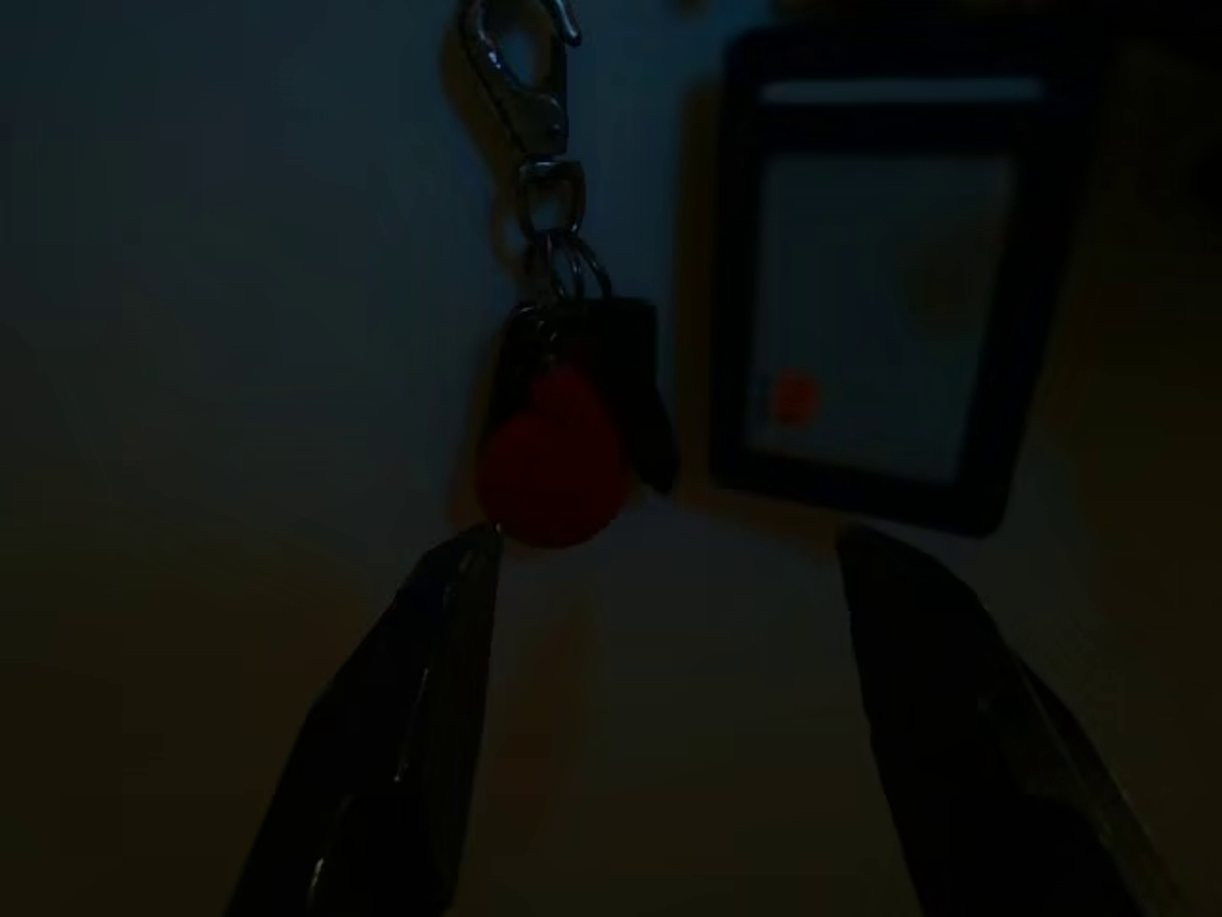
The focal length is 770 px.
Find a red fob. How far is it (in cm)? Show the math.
Position in the image: (556, 453)
Edges: (507, 421), (617, 512)
Size in the image = √((617 − 507)² + (512 − 421)²) = 143 px
Real size ≈ 2.9 cm
Distance = focal length × real size ÷ size in the image = 770 × 2.9 ÷ 143 = 15.6 cm
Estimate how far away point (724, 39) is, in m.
0.14
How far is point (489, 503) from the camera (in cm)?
16.0
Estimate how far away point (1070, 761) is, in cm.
6.7
